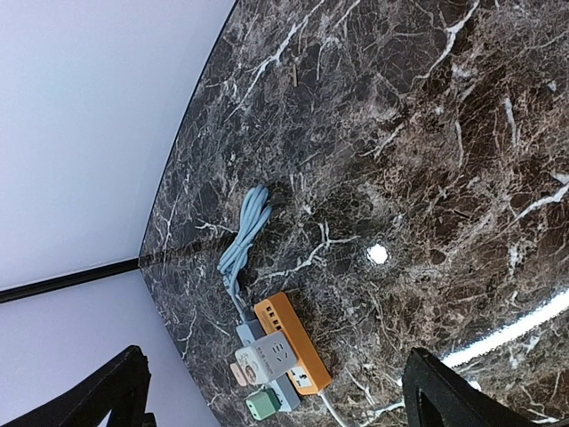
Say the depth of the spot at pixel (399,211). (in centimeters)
Relative to the camera, the spot at pixel (399,211) sits at a depth of 29.3cm.

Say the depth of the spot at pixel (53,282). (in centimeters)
Relative to the camera, the spot at pixel (53,282) sits at a depth of 78.0cm.

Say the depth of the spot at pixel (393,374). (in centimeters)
Relative to the camera, the spot at pixel (393,374) sits at a depth of 32.0cm.

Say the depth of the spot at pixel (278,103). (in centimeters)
Relative to the camera, the spot at pixel (278,103) sits at a depth of 38.4cm.

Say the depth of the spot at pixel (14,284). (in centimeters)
Relative to the camera, the spot at pixel (14,284) sits at a depth of 68.2cm.

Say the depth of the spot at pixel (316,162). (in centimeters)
Relative to the camera, the spot at pixel (316,162) sits at a depth of 35.9cm.

